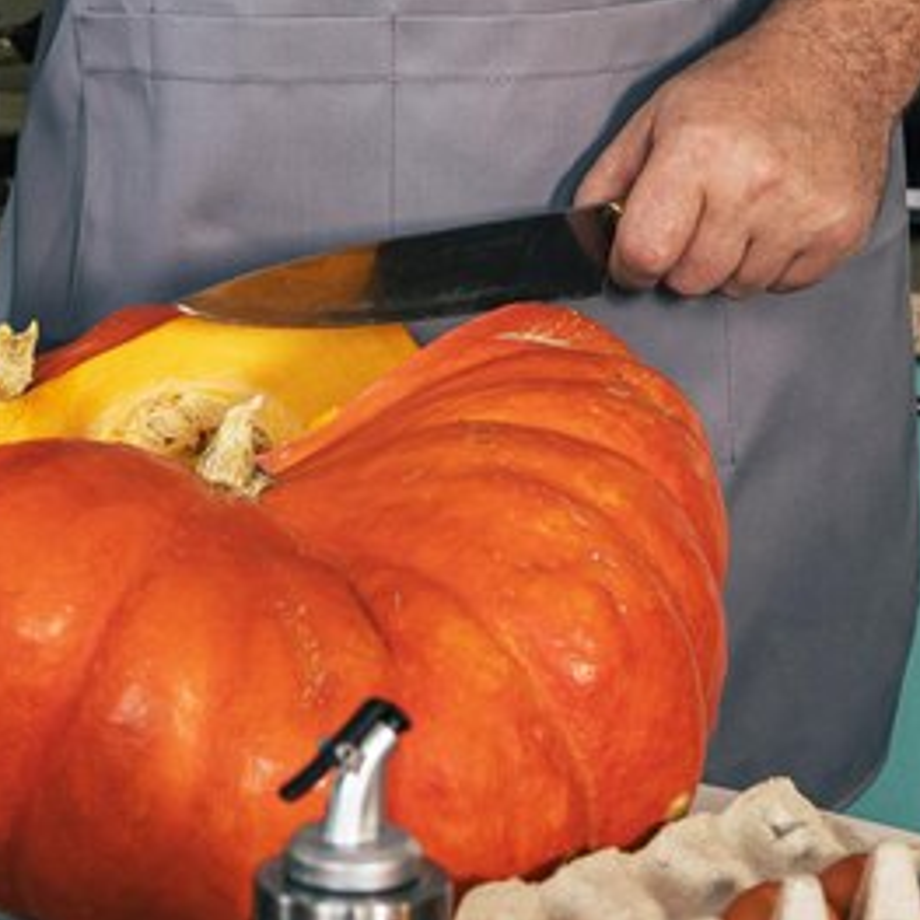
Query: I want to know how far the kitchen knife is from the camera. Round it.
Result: I'd estimate 6ft.
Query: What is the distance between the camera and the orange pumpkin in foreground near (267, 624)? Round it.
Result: 5ft, roughly.
